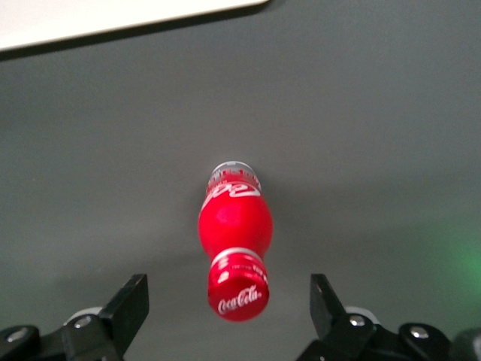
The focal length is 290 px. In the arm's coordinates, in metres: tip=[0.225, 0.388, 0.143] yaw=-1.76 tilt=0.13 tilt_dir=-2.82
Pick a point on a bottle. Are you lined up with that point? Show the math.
Bottle: at (235, 238)
Spot straight below the gripper: (225, 280)
Offset right in the picture ≈ 0.007 m
Offset up in the picture ≈ 0.013 m
Picture right, in the arm's axes = (cos(yaw), sin(yaw)) = (cos(-1.76), sin(-1.76)) = (-0.188, -0.982)
Picture up, in the arm's axes = (-sin(yaw), cos(yaw)) = (0.982, -0.188)
Move = offset right * picture right + offset up * picture up = 0.007 * (-0.188, -0.982) + 0.013 * (0.982, -0.188) = (0.011, -0.009) m
New position = tip + move = (0.225, 0.388) + (0.011, -0.009) = (0.236, 0.379) m
Distance to move = sqrt(0.011^2 + (-0.009)^2) = 0.014 m
Lined up (within 0.02 m)? 0.014 < 0.02, so yes
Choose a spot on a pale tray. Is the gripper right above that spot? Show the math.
Pale tray: at (113, 19)
Spot straight below the gripper: (225, 280)
Offset right in the picture ≈ -0.095 m
Offset up in the picture ≈ 0.169 m
Picture right, in the arm's axes = (cos(yaw), sin(yaw)) = (cos(-1.76), sin(-1.76)) = (-0.188, -0.982)
Picture up, in the arm's axes = (-sin(yaw), cos(yaw)) = (0.982, -0.188)
Move = offset right * picture right + offset up * picture up = -0.095 * (-0.188, -0.982) + 0.169 * (0.982, -0.188) = (0.184, 0.062) m
New position = tip + move = (0.225, 0.388) + (0.184, 0.062) = (0.409, 0.450) m
Distance to move = sqrt(0.184^2 + 0.062^2) = 0.194 m
Lined up (within 0.02 m)? 0.194 >= 0.02, so no
